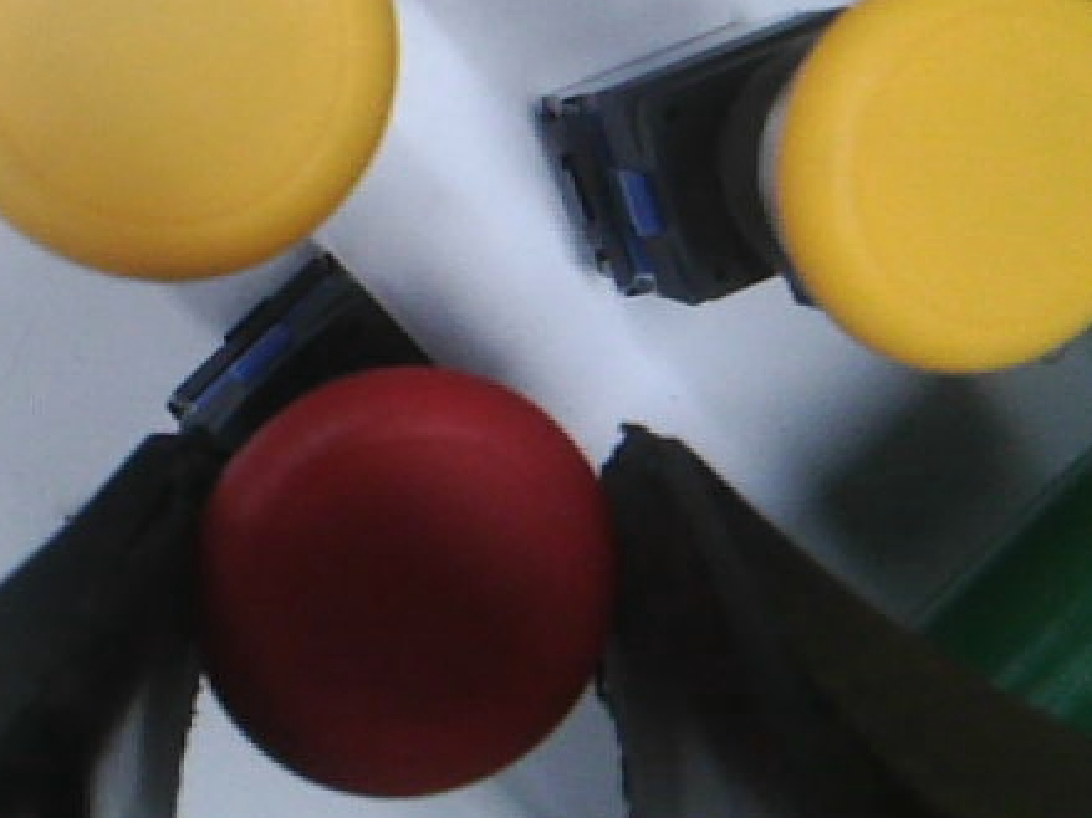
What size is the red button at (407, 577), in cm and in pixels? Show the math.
Physical size ≈ 3.7 cm
Edges: (407, 369), (407, 794)
Size in the image = 794 - 369 = 425 px
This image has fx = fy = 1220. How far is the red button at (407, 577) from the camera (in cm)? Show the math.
Distance from the camera = focal length × physical size / size in the image = 1220 × 3.7 / 425 = 10.6 cm
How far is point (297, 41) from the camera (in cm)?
10.0
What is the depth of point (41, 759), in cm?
7.1
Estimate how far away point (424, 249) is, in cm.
18.1
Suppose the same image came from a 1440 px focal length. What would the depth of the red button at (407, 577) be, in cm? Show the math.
Distance from the camera = focal length × physical size / size in the image = 1440 × 3.7 / 425 = 12.5 cm
